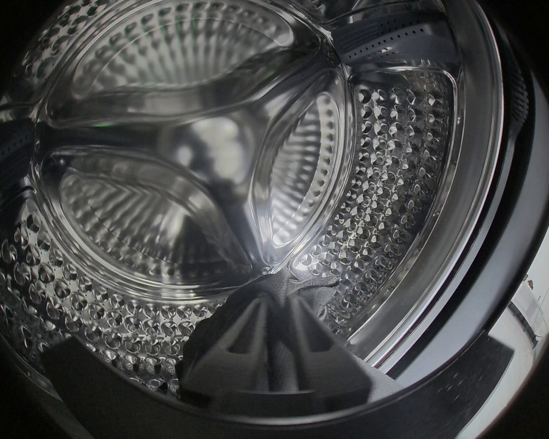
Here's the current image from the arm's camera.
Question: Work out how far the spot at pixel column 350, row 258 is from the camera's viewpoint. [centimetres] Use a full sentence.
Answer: The camera sees the spot at pixel column 350, row 258 at a depth of 24.5 centimetres.

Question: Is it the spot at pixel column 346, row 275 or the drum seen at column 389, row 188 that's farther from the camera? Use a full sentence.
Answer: Of the spot at pixel column 346, row 275 and the drum seen at column 389, row 188, the more distant from the viewpoint is the spot at pixel column 346, row 275.

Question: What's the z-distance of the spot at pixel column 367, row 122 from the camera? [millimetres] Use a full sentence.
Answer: Along the camera's viewing axis, the spot at pixel column 367, row 122 is 200 millimetres out.

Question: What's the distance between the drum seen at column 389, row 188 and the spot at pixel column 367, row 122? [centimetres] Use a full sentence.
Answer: The 3D distance between the drum seen at column 389, row 188 and the spot at pixel column 367, row 122 comes to 11.8 centimetres.

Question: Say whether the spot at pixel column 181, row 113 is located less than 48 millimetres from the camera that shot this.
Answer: no

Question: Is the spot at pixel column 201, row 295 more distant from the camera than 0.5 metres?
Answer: no

